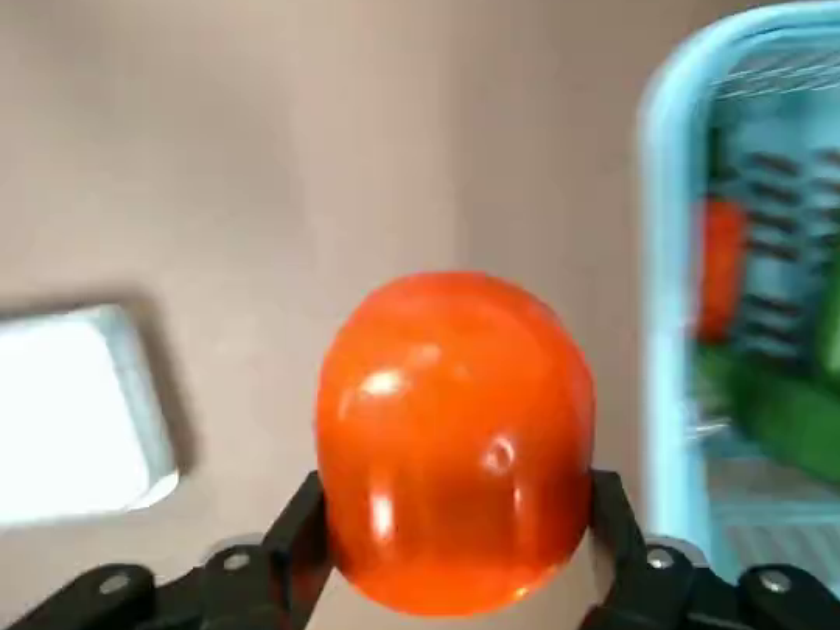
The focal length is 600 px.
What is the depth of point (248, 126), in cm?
39.6
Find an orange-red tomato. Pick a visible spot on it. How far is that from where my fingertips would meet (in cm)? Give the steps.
Where the fingertips would meet: pixel (466, 490), depth ≈ 15.6 cm
Orange-red tomato: pixel (455, 423), depth ≈ 12.8 cm
Ahead = object depth - fingertip depth = 12.8 - 15.6 = -2.8 cm
Right of the fingertips ≈ -0.1 cm
Down from the fingertips ≈ -2.4 cm
Total distance = √(ahead² + right² + down²) = √((-2.8)² + (-0.1)² + (-2.4)²) = 3.7 cm
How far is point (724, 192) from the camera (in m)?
0.380
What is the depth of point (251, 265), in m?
0.416
